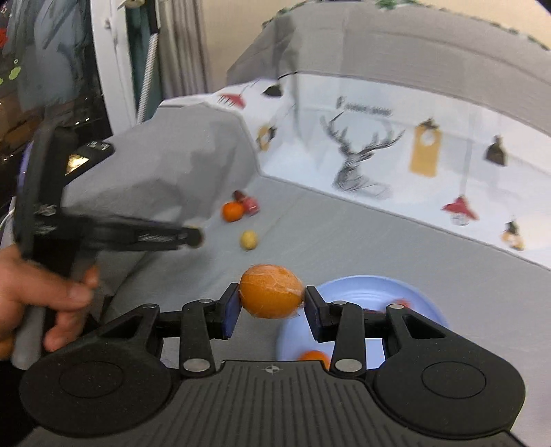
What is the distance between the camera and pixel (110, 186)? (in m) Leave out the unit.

0.287

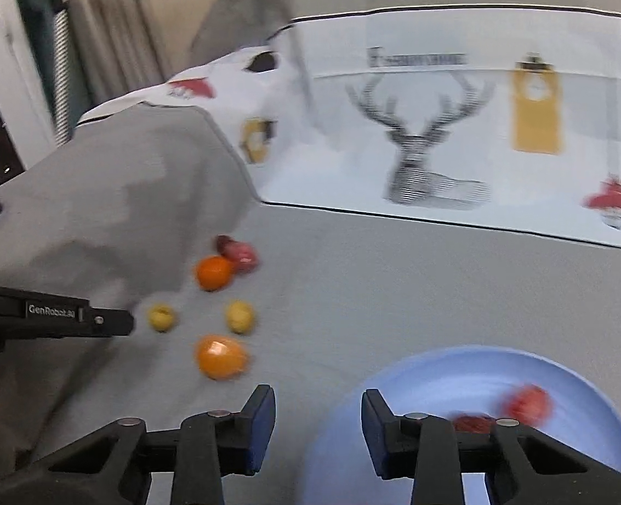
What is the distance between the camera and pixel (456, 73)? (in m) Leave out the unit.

0.468

